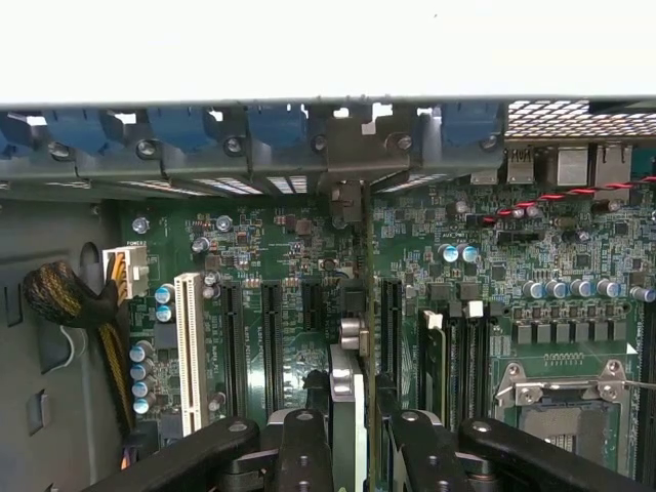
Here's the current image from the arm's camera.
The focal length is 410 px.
Estimate the camera's range to the spot at 431,302. Report lengths in cm. A rough figure will do. Format: JSON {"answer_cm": 21}
Which sits further from the lens, the spot at 554,131 or the spot at 423,274? Format: JSON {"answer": "spot at 423,274"}
What's the distance from my viewpoint to the processor socket at pixel 565,404 (cm)? A rough figure will do. Format: JSON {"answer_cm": 22}
Quick one: how much further out is the spot at 160,369 than the spot at 447,127 (cm)? A rough figure will do. Format: JSON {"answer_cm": 12}
What's the camera depth reading for the spot at 517,357 (cm)? A rough figure will do. Format: JSON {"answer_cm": 22}
